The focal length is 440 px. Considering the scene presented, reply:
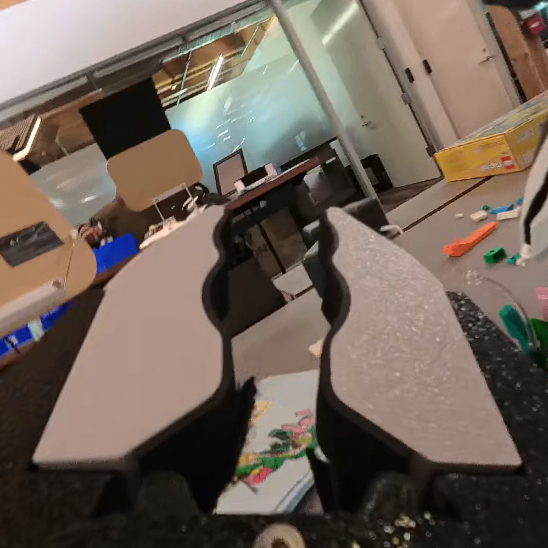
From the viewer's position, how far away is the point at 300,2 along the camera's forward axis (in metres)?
4.323

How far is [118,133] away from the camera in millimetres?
1640

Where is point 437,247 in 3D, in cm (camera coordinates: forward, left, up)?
(51.1, -18.9, 3.4)

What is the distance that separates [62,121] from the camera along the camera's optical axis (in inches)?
146.02

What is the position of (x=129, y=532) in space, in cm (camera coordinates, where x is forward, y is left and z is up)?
(5.3, 1.7, -2.9)

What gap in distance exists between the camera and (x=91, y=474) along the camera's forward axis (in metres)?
0.063

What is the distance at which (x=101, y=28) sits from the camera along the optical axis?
143.03 inches

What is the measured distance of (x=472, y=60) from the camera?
186.93 inches

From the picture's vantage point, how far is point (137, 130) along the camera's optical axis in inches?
65.73

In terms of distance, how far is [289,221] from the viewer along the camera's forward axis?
14.526 ft

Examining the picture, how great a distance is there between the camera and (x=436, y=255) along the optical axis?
1.613ft
